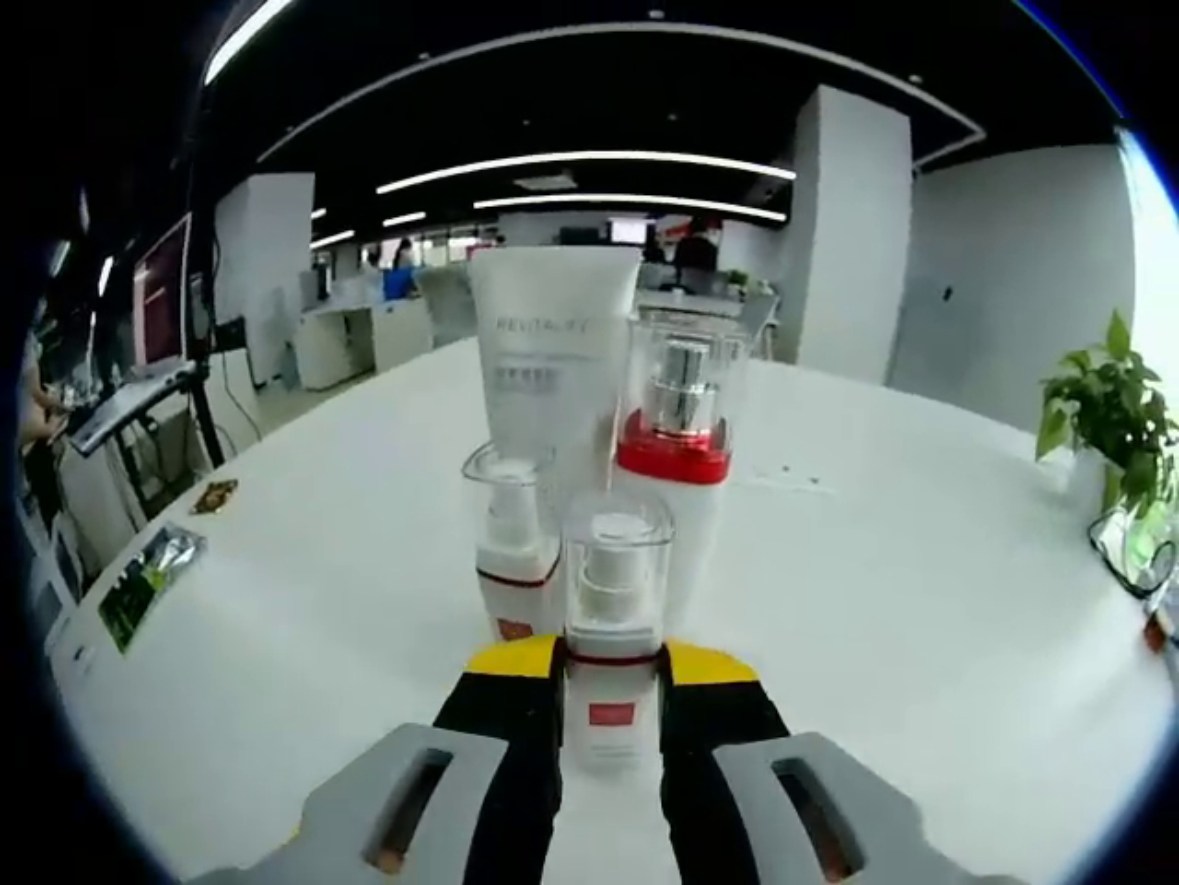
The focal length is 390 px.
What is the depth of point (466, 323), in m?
1.656
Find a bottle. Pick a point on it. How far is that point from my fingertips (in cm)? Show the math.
Where the fingertips would meet: pixel (646, 621), depth ≈ 12.8 cm
Bottle: pixel (686, 367), depth ≈ 11.6 cm
Forward = object depth − fingertip depth = 11.6 − 12.8 = -1.2 cm
Right of the fingertips ≈ 1.1 cm
Down from the fingertips ≈ -8.4 cm
Total distance = √(forward² + right² + down²) = √((-1.2)² + 1.1² + (-8.4)²) = 8.6 cm
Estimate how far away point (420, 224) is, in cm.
435.3
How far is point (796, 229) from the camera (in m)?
2.233
